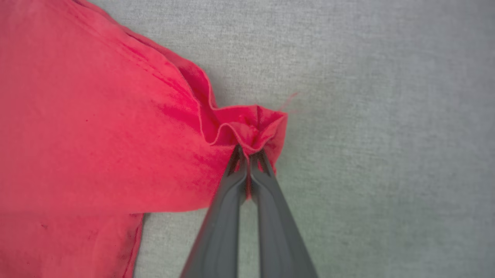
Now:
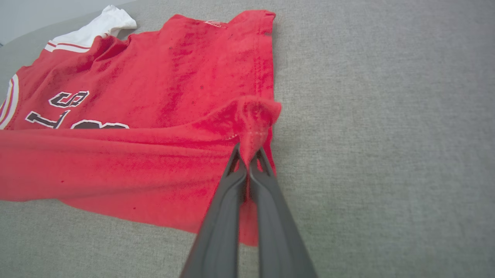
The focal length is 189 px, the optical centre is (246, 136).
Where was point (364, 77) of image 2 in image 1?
[382, 241]
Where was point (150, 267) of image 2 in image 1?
out of view
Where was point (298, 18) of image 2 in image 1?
[313, 82]
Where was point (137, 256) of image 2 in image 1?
out of view
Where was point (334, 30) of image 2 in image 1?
[366, 132]
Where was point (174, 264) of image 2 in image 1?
out of view
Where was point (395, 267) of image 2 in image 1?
out of view
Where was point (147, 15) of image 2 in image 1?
out of view
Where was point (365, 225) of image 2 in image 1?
out of view
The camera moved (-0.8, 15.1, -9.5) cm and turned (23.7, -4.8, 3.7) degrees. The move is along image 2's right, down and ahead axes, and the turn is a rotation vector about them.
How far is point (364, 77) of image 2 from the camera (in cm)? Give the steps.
In image 1: (382, 241)
Lens distortion: small
Corrected for the turn = (382, 241) rotated by (-23.7, 4.8, -3.7) degrees = (493, 387)
Disparity in y = 387 - 77 = 310 px
Pixels from centre = 387 - 136 = 251 px
Depth = (focal length * move down - pixels from centre * move ahead) / disparity = (189 * 15.1 - 251 * (-9.5)) / 310 = (2853.9 - (-2384.5)) / 310 = 5238.4 / 310 = 16.9 cm
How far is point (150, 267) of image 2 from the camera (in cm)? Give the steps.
In image 1: out of view, so can't triangulate
Estimated depth ~ 13.9 cm
